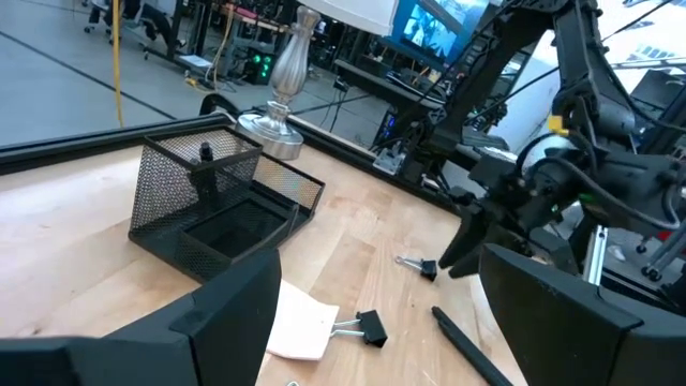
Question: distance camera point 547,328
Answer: 7.6 centimetres

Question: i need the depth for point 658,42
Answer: 351.4 centimetres

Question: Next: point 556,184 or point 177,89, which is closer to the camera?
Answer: point 556,184

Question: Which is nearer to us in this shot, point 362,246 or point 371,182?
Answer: point 362,246

